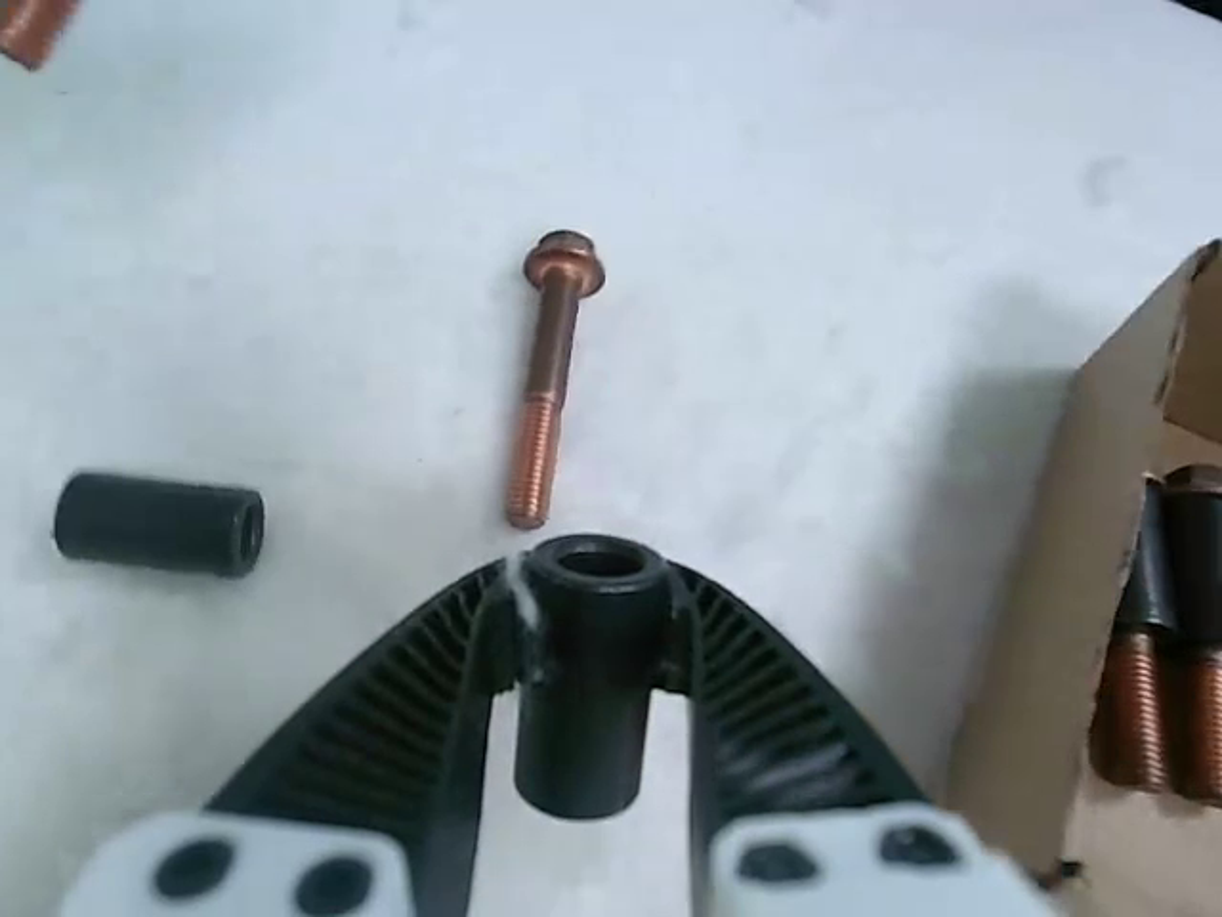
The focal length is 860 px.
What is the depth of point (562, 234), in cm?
22.2
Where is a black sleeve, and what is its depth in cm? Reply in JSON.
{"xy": [590, 671], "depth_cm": 12.1}
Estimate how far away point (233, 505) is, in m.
0.177
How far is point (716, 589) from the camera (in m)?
0.123
